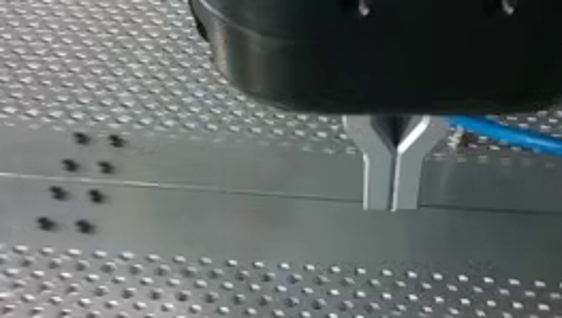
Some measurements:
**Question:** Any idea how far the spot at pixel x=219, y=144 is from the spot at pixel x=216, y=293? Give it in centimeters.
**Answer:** 14.8 cm

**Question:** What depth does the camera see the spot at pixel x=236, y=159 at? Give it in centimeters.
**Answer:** 57.5 cm

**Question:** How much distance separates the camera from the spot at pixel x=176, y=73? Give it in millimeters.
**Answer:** 645 mm

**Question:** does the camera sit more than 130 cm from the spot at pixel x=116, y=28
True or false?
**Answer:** False

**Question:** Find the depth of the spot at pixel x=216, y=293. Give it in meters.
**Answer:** 0.491 m

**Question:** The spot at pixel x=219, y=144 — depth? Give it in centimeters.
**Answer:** 58.6 cm

